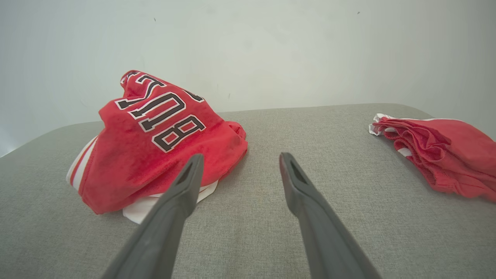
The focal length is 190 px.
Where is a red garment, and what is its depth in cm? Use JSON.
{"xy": [164, 126], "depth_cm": 20.2}
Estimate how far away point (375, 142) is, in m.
0.291
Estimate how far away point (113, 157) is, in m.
0.172
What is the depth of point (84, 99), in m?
0.690
